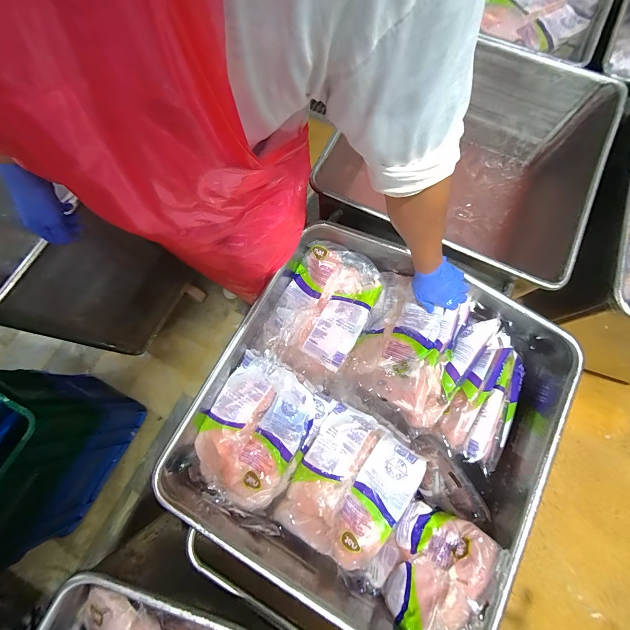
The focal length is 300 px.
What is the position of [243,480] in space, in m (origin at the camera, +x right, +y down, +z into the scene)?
(-0.153, 0.356, 0.662)

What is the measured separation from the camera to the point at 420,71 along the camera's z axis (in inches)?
7.49

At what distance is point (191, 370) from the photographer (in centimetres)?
131.8

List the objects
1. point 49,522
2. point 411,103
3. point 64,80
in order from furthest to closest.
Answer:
1. point 49,522
2. point 411,103
3. point 64,80

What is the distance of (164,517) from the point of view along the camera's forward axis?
77.1 cm

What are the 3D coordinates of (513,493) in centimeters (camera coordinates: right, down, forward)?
(41.9, 37.6, 63.0)

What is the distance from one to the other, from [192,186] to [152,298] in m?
0.90

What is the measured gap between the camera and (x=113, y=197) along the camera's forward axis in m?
0.26

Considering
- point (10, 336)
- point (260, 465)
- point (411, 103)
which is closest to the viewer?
point (411, 103)

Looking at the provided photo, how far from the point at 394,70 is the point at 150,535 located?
3.054 feet

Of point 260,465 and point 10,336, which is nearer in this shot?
point 260,465

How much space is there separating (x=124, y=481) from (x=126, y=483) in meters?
0.01

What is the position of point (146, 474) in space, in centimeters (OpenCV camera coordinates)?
(-65.5, 62.5, 120.9)

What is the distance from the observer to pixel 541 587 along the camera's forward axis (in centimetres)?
106.6

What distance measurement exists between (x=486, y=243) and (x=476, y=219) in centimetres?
9.5

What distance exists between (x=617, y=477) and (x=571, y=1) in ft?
5.58

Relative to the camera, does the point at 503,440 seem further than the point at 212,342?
No

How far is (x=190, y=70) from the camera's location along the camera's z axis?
0.493ft

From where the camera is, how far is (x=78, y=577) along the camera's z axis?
1.771ft

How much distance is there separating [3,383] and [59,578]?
78.1 centimetres

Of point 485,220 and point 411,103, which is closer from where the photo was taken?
point 411,103

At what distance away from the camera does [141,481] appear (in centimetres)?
119.7

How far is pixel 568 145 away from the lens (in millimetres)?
928
